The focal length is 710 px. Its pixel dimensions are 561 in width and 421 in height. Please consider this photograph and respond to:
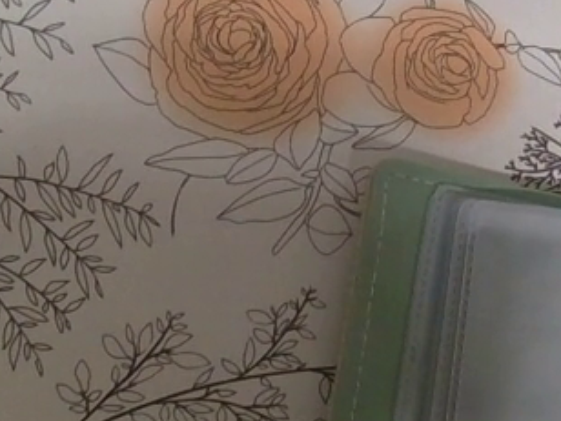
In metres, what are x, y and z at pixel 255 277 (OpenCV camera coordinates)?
(-0.005, 0.013, 0.138)

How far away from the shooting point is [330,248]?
141 millimetres

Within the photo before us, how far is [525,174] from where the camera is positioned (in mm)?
148

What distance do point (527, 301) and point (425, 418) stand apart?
0.105ft

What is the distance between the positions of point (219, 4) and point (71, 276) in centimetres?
6.1

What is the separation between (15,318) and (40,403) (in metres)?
0.017

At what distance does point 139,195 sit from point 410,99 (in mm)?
59

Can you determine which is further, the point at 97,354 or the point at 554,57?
the point at 554,57

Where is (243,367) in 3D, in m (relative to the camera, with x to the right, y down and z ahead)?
(-0.007, 0.030, 0.136)

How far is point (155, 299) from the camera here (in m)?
0.135

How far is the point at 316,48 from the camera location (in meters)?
0.146

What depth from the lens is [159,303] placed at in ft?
0.444

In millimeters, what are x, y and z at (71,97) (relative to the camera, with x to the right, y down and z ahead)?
(-40, -22, 139)

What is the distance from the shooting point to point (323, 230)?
14.1 cm

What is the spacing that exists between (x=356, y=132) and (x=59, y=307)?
6.7cm

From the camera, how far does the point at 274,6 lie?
5.77 inches

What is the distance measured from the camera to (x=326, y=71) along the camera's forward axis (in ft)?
0.479

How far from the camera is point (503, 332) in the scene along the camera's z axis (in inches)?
5.63
